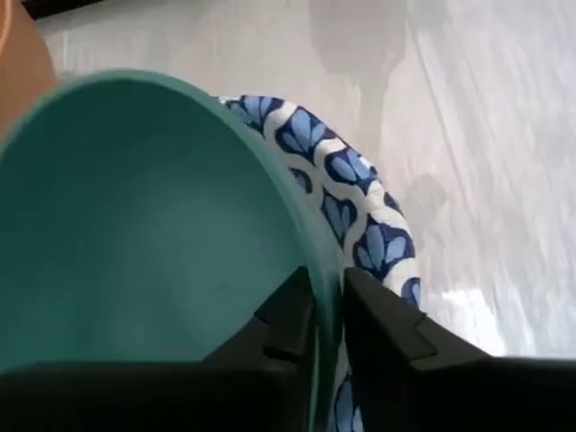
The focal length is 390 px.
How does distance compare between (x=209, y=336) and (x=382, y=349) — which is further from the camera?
(x=209, y=336)

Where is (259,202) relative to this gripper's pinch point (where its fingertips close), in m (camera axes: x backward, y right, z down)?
(-0.023, -0.020, -0.024)

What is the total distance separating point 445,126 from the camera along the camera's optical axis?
0.737 ft

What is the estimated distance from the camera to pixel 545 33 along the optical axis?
0.758 ft

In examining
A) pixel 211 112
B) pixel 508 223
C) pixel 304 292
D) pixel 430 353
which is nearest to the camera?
pixel 430 353

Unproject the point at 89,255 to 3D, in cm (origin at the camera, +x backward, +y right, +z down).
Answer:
(-15.2, -7.8, 1.5)

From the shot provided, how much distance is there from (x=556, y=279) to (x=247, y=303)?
14.9 centimetres

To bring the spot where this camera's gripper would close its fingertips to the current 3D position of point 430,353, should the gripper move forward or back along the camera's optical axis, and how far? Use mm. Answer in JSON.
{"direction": "back", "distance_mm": 48}

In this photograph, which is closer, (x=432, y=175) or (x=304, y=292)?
(x=304, y=292)

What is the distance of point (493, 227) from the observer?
199 mm

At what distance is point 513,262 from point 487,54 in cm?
12.8

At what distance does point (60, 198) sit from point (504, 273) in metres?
0.200

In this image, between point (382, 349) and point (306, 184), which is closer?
point (382, 349)

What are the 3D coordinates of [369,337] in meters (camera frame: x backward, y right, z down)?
(-0.079, 0.016, 0.025)

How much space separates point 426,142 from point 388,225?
0.325ft

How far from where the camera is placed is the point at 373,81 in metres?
0.247

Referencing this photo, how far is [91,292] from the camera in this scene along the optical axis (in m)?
0.152

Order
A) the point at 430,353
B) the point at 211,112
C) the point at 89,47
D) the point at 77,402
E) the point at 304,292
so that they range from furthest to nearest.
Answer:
1. the point at 89,47
2. the point at 211,112
3. the point at 304,292
4. the point at 430,353
5. the point at 77,402

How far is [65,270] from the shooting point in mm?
150

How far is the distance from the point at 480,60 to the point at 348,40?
0.276 feet

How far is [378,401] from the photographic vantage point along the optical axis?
7.5cm

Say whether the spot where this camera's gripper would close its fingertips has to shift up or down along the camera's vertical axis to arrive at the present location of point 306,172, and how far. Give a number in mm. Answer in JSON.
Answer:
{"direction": "up", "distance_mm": 37}

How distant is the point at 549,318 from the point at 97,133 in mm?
207

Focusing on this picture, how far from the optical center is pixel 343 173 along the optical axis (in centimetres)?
15.5

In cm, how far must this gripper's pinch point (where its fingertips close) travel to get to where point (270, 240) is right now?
2.9

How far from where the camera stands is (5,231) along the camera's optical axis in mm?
141

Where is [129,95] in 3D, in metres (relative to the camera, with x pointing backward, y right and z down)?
(-0.127, -0.052, -0.039)
